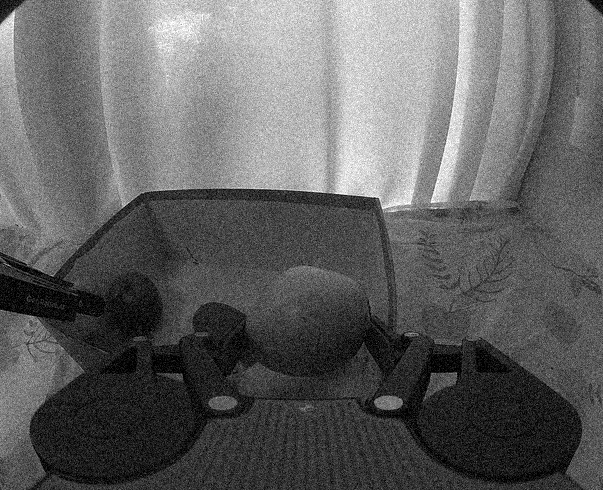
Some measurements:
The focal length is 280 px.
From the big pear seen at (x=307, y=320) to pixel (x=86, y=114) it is 39.9 centimetres.
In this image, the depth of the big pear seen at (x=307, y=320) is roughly 10.8 centimetres.
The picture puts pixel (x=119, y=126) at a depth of 27.8 centimetres.
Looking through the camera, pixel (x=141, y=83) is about 25.5 centimetres away.
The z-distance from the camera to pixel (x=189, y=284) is 32.9 centimetres.
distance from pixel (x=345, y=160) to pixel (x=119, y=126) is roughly 31.8 centimetres
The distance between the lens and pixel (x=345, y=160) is 38.5 centimetres.
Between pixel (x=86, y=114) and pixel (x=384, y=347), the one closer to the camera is pixel (x=384, y=347).
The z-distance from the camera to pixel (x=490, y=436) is 3.9 centimetres.
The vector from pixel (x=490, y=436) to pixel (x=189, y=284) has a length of 34.2 centimetres.
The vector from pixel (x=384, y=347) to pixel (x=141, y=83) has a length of 37.1 centimetres.
